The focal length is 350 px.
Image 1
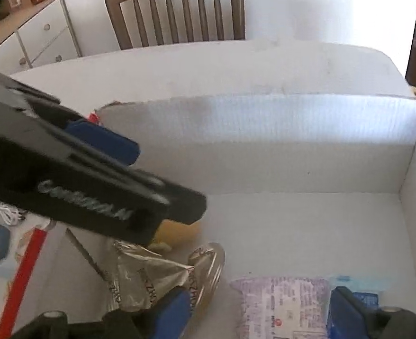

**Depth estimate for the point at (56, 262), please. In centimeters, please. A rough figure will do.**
22 cm.

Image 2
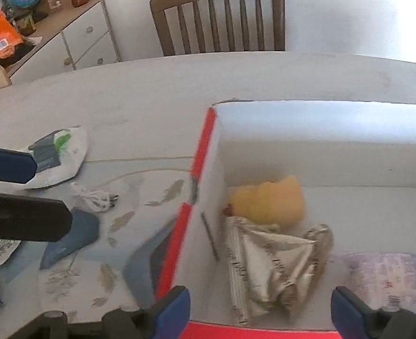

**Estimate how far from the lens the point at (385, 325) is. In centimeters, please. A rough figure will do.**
8 cm.

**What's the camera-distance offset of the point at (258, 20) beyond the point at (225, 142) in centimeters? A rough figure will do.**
79 cm.

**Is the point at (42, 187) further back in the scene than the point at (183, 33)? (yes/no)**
No.

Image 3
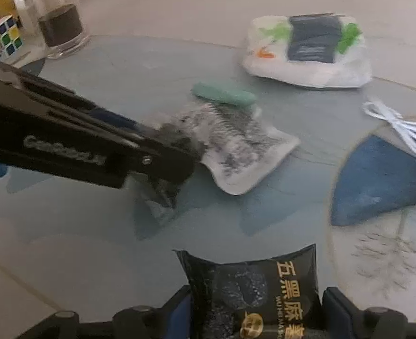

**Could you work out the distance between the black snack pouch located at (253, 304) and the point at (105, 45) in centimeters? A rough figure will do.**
37 cm.

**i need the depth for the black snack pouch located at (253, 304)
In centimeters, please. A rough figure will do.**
12 cm.

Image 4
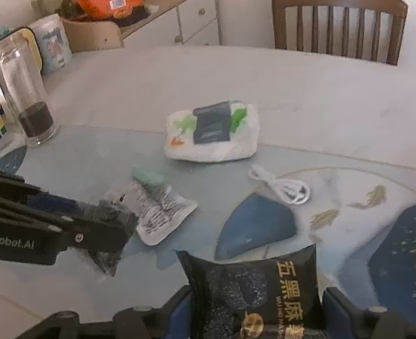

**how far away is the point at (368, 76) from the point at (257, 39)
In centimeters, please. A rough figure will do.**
83 cm.

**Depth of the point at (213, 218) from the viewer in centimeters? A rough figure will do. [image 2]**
31 cm.

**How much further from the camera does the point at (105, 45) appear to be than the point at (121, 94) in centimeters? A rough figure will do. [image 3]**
8 cm.

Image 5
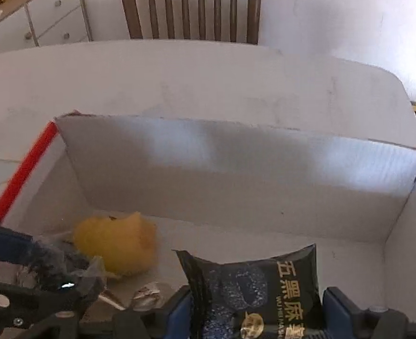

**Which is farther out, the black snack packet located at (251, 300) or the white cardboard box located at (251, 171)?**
The white cardboard box.

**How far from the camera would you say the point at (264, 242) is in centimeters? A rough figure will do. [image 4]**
32 cm.

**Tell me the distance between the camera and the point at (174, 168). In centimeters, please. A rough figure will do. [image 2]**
44 cm.

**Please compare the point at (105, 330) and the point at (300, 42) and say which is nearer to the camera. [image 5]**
The point at (105, 330).

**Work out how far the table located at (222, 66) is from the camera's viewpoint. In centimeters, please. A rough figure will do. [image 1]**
52 cm.

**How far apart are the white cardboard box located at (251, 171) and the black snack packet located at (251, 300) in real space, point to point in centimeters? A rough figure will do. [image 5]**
14 cm.

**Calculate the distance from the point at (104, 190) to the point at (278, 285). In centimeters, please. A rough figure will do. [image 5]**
21 cm.

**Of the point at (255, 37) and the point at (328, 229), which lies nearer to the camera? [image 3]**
The point at (328, 229).

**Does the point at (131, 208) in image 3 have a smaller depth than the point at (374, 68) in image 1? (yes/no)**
Yes.

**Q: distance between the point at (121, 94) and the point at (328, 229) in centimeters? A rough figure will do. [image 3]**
22 cm.

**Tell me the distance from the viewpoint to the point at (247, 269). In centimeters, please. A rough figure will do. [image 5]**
13 cm.

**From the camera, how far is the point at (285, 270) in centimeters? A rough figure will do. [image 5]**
13 cm.

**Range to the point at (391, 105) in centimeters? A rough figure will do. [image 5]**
41 cm.

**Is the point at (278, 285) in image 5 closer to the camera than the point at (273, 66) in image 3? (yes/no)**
Yes.

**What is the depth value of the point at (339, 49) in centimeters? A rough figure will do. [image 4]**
113 cm.

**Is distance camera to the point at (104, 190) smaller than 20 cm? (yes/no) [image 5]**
No.

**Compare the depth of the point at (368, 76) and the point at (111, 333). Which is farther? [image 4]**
The point at (368, 76).

